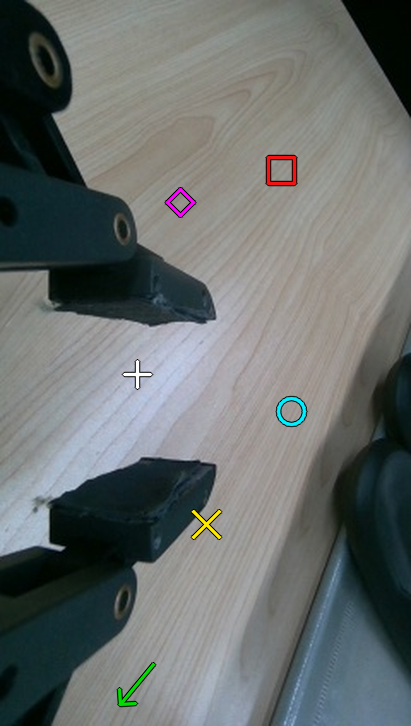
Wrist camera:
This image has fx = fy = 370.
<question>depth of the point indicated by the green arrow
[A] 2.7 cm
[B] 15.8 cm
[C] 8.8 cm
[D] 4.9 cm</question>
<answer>B</answer>
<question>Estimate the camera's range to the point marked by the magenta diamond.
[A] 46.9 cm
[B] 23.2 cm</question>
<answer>B</answer>
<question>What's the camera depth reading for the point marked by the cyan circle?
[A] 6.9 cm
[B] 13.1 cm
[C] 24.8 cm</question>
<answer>C</answer>
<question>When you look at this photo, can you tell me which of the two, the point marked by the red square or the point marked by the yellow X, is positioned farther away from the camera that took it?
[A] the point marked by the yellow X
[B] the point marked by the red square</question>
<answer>B</answer>
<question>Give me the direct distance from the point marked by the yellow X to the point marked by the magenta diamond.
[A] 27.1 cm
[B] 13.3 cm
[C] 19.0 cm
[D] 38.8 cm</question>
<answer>C</answer>
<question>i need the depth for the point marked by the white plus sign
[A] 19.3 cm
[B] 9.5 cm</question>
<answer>A</answer>
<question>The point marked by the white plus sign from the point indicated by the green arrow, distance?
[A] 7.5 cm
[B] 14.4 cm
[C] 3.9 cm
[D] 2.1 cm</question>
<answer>B</answer>
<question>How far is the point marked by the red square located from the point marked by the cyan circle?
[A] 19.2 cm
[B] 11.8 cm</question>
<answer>A</answer>
